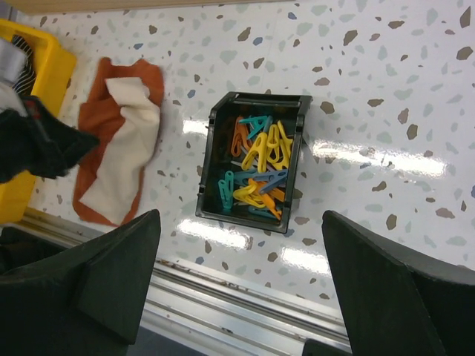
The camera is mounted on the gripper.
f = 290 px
In the photo, do the fingertips sit to the right or to the left of the blue clip at (226, 185)?
Right.

Measured from the camera's view, what's the offset of the yellow clip at (257, 148) from the blue clip at (226, 185) in left/right, up/down and forward/back?
44 mm to the right, then 50 mm up, then 17 mm back.

Is the straight-line distance from the robot's fingertips to the teal clip at (241, 177) at most 100 mm? Answer yes or no.
No.

